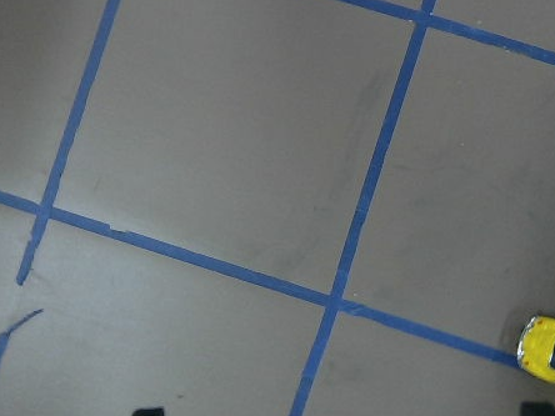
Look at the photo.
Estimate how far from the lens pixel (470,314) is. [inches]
18
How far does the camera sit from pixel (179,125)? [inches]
18
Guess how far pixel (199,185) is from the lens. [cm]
47
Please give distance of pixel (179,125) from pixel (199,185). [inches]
2
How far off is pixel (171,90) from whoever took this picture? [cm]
47
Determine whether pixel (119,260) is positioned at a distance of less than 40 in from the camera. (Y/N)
Y
